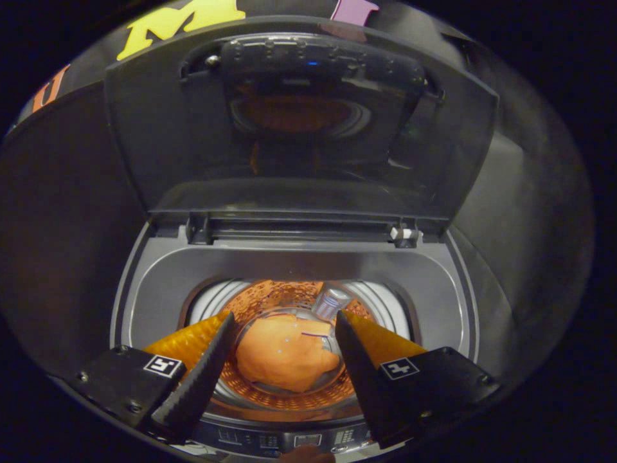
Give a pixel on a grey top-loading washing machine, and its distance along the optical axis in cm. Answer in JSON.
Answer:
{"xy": [285, 267], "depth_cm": 20.1}

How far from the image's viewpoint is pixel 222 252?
0.583 ft

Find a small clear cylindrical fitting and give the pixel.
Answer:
(330, 302)

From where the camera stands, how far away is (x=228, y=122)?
123 millimetres

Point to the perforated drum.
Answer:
(285,396)

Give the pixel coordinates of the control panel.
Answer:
(285,441)

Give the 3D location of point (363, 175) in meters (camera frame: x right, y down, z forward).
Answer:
(0.047, -0.053, 0.164)

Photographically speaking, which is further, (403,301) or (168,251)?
(403,301)

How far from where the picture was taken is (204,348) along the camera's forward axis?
0.282 ft

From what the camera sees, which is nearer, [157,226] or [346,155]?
[346,155]

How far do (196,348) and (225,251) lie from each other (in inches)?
4.29

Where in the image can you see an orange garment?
[285,359]

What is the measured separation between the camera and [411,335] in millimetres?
192

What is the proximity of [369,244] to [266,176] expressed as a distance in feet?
0.39

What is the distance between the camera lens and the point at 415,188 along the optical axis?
17.3 centimetres

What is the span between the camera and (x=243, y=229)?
7.38 inches

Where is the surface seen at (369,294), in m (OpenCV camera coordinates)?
(0.075, 0.085, 0.231)

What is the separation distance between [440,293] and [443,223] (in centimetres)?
8.9

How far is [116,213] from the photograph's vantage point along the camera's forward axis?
6.96 inches

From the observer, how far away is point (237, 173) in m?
0.15

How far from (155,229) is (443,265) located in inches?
12.42

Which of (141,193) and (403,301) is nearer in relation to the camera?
(141,193)
